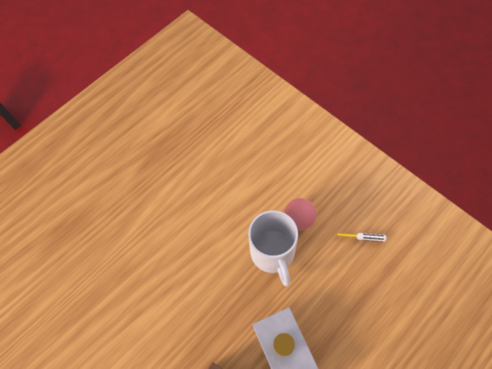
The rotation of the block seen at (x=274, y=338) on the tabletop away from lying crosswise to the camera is 66°.
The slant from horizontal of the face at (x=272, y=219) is 90°.
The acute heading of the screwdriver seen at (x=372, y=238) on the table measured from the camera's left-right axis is 5°.
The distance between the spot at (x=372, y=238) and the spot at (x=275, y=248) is 17.0 cm.
